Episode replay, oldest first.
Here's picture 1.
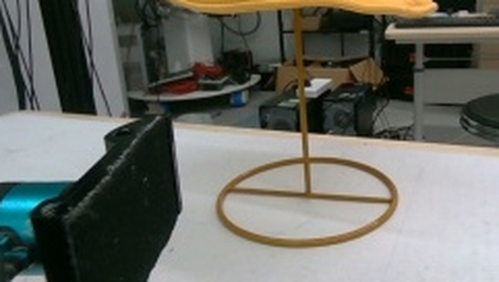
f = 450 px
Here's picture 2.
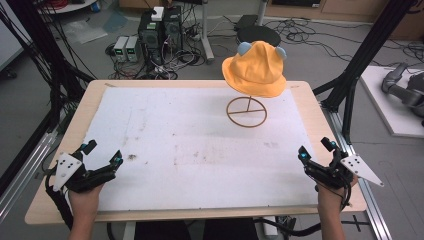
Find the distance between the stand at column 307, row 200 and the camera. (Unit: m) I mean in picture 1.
0.4m
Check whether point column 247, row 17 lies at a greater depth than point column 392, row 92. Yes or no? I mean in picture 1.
Yes
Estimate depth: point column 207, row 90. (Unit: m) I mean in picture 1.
3.0m
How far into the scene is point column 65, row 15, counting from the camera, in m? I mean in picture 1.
1.5m
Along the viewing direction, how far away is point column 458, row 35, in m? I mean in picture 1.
1.3m
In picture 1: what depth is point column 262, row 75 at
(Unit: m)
3.4m
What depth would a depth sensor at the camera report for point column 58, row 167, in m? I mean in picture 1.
0.5m
